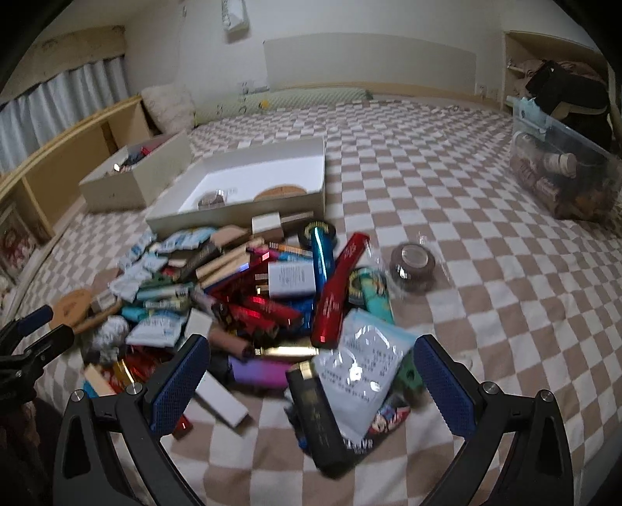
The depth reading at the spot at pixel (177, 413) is 67 mm.
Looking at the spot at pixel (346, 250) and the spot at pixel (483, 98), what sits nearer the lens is the spot at pixel (346, 250).
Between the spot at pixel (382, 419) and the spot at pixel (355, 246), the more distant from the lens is the spot at pixel (355, 246).
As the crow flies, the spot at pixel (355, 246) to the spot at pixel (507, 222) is 268 mm.
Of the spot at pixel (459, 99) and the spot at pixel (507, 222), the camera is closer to the spot at pixel (507, 222).
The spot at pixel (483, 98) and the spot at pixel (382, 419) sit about 1644 mm from each other.
